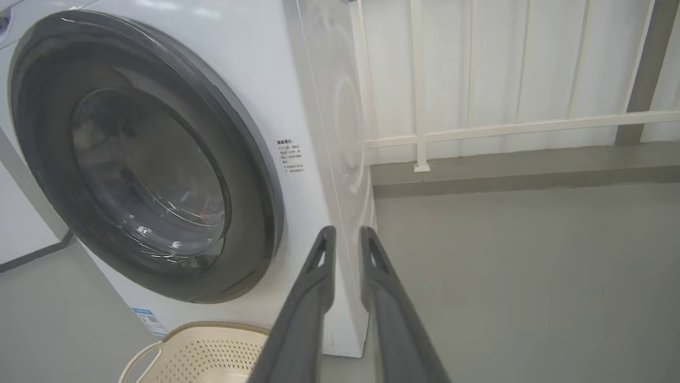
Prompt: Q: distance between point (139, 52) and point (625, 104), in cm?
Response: about 155.9 cm

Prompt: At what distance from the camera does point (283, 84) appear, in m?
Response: about 0.305 m

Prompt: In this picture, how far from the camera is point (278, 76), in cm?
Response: about 30.2 cm

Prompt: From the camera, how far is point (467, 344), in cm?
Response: about 56.0 cm

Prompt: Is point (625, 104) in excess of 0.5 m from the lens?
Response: yes

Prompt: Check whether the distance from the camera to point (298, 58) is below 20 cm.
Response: no

